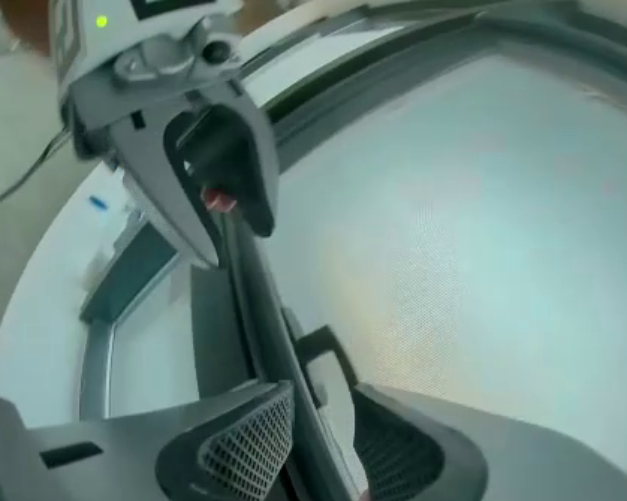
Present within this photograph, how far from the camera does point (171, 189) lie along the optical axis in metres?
0.106

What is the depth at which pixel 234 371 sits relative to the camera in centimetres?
19.7

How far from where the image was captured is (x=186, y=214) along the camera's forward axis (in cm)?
11.1

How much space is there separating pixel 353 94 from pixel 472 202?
13.33 inches

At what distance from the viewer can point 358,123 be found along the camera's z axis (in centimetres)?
44.6

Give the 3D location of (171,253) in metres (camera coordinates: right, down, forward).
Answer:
(-0.386, 0.002, 0.557)

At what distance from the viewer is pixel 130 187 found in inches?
3.69

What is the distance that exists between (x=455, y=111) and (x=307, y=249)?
36.5cm

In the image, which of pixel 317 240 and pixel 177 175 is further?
pixel 317 240

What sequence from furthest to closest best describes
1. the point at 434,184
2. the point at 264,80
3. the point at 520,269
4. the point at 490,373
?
the point at 264,80 → the point at 434,184 → the point at 520,269 → the point at 490,373

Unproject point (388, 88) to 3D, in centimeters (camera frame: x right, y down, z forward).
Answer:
(15.8, -35.3, 42.5)

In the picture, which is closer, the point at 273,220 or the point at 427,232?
the point at 273,220

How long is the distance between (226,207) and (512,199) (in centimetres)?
31.1

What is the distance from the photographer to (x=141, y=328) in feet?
1.736

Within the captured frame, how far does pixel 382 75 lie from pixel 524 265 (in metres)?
0.452

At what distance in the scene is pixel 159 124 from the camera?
9.8 cm

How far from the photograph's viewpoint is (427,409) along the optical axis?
0.203 ft
